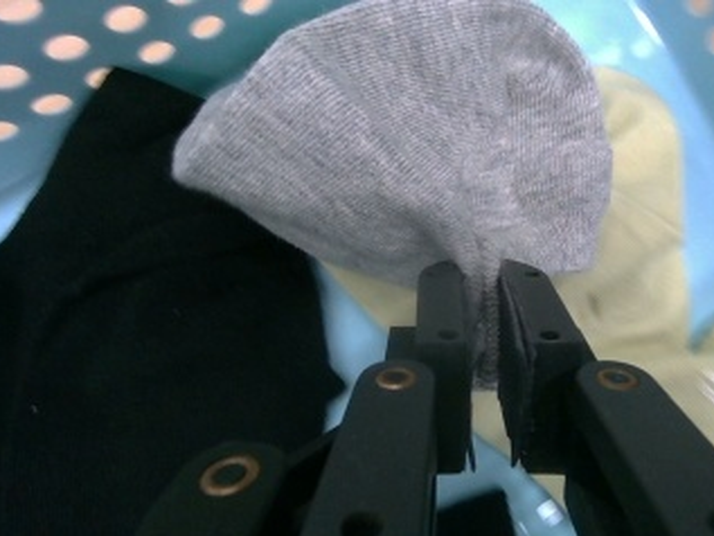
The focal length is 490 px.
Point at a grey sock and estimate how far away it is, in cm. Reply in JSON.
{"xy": [402, 140], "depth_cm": 10.0}
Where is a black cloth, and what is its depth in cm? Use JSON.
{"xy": [143, 347], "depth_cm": 13.4}
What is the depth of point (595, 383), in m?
0.070
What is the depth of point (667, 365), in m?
0.153
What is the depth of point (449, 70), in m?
0.101
